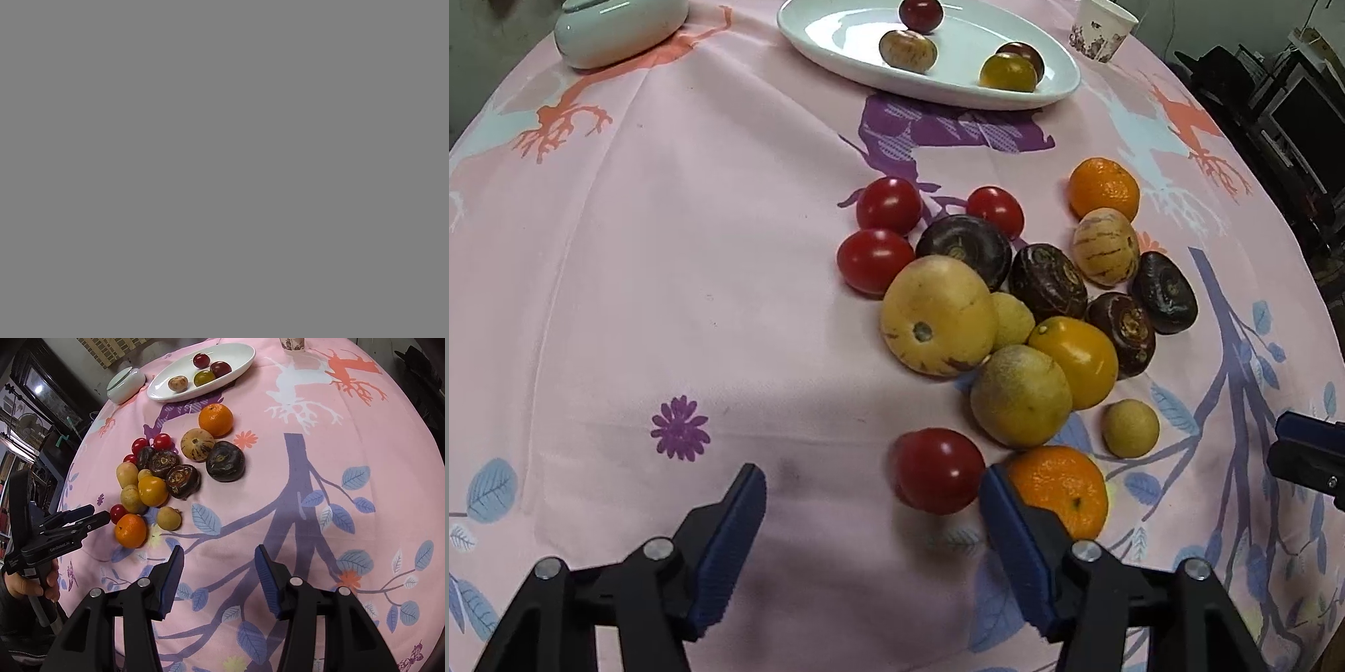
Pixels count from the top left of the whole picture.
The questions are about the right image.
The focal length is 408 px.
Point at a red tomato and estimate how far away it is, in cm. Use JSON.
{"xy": [940, 470], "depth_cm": 13.2}
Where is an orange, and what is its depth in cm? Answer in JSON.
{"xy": [1060, 488], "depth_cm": 12.5}
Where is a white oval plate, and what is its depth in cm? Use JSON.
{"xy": [846, 45], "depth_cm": 25.5}
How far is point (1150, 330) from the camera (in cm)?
16.7
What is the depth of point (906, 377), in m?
0.168
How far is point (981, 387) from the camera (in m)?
0.143
